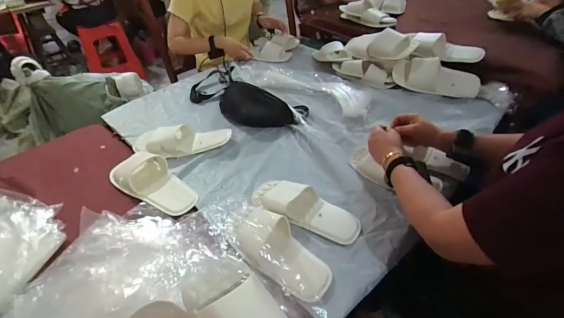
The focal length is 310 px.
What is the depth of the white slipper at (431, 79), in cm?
99.0
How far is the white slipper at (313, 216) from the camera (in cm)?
68.0
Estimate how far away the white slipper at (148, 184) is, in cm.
75.7
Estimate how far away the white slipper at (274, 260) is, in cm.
61.2
